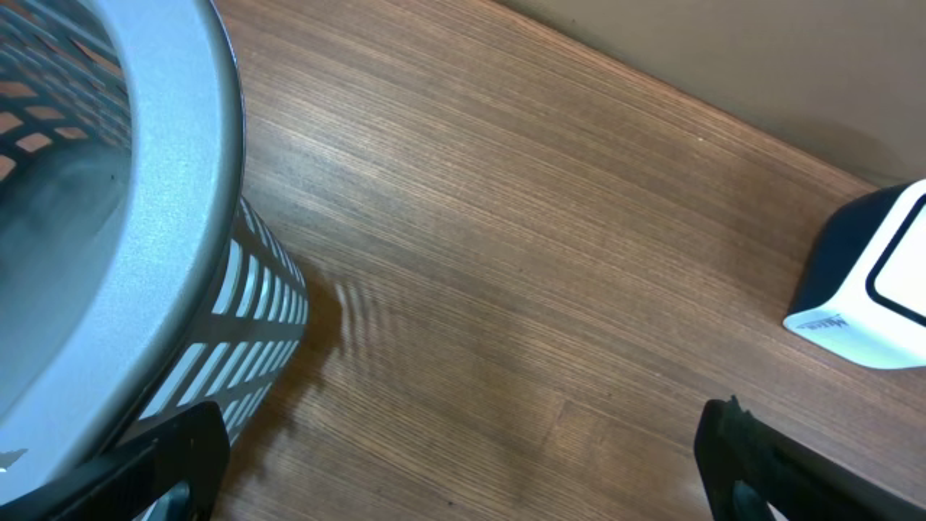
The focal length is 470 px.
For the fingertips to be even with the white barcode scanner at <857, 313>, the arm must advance 20 cm.
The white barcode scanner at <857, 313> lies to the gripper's right.
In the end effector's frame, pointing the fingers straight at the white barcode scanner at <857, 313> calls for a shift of 27 cm right and 10 cm down.
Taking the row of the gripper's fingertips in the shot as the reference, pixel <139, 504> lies below it.
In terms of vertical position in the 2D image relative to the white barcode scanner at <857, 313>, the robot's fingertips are further down.
